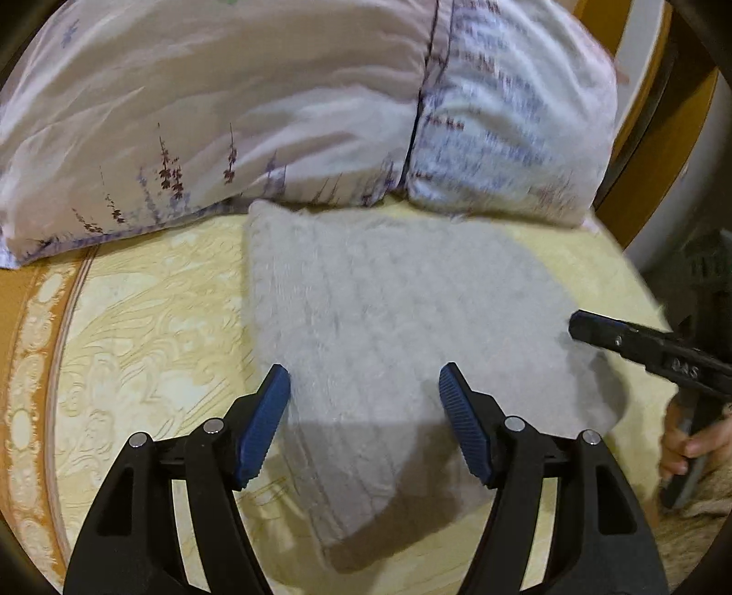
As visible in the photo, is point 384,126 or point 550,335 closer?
point 550,335

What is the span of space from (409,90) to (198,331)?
0.284 meters

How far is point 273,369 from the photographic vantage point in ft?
0.364

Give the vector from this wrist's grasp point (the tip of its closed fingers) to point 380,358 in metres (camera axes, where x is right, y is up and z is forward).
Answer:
(0.008, 0.005, 0.005)

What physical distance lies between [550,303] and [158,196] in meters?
0.334

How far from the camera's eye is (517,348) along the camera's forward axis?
15.5cm

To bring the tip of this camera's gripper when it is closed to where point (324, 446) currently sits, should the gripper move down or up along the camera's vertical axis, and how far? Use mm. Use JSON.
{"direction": "down", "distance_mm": 29}

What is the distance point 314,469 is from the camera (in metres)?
0.103

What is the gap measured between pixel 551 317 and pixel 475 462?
0.156 metres

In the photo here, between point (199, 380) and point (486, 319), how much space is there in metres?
0.183

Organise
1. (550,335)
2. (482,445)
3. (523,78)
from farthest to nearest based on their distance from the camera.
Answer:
(523,78) → (550,335) → (482,445)

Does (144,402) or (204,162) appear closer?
(144,402)

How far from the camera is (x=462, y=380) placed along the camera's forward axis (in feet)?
0.335

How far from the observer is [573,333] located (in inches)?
6.18

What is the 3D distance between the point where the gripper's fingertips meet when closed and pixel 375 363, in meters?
0.007

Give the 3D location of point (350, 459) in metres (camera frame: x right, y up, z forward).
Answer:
(-0.006, -0.068, 0.106)

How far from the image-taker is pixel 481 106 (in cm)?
22.2

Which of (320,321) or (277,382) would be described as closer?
(277,382)

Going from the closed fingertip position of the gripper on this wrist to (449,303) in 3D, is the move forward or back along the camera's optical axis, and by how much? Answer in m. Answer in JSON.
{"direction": "forward", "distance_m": 0.039}

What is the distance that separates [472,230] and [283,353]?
0.190 meters

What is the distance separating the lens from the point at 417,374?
0.134 meters

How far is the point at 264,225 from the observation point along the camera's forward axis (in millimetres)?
184

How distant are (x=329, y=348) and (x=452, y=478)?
8.6cm

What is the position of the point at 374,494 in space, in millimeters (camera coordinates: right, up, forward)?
(4, -83, 99)

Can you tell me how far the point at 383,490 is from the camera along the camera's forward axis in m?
0.100

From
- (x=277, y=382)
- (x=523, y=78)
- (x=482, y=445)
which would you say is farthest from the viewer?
(x=523, y=78)

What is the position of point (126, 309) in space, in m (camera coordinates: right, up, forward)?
(-0.188, -0.009, 0.164)
